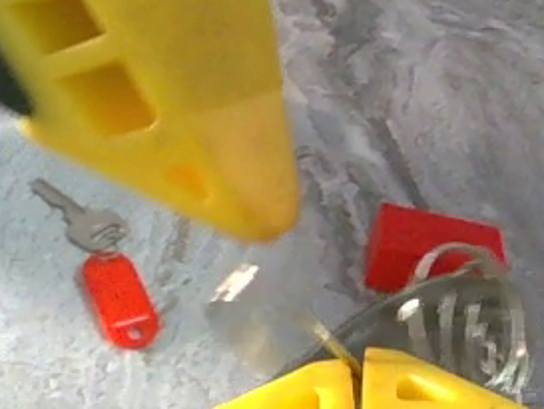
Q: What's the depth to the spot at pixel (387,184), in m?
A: I'd estimate 0.425 meters.
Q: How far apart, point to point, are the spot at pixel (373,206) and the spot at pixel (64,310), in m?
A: Roughly 0.164 meters.
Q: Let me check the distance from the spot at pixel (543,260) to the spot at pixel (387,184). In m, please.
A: It comes to 0.091 meters.
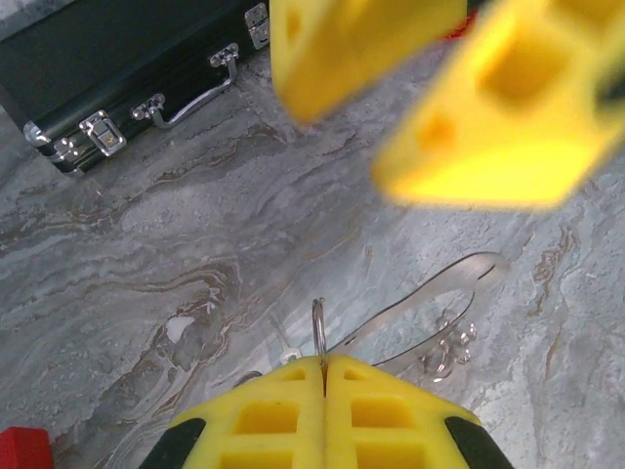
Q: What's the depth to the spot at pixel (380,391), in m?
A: I'd estimate 0.072 meters.
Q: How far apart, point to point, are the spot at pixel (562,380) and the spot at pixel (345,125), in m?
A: Roughly 0.263 meters.
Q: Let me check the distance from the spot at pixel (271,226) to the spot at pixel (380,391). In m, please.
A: It comes to 0.250 meters.
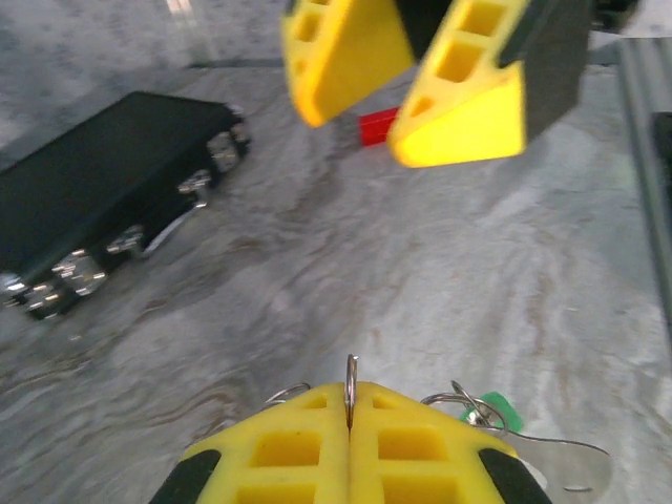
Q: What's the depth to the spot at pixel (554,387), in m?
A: I'd estimate 0.272 meters.
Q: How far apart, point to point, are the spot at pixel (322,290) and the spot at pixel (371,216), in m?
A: Roughly 0.099 meters.
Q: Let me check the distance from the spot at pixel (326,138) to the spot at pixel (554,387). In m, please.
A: It comes to 0.383 meters.
